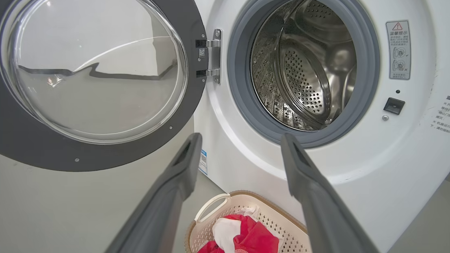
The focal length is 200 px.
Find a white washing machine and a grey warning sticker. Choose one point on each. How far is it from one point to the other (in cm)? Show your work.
White washing machine: at (329, 52), depth ~ 66.7 cm
Grey warning sticker: at (398, 32), depth ~ 27.0 cm
Difference in the image plane ~ 14.7 cm
Depth difference = 66.7 - 27.0 = 39.7 cm
Distance = sqrt(difference in the image plane**2 + depth difference**2) = sqrt(14.7**2 + 39.7**2) = 42.3 cm
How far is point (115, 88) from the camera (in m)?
0.43
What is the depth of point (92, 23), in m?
0.36
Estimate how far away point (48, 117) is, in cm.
37.3
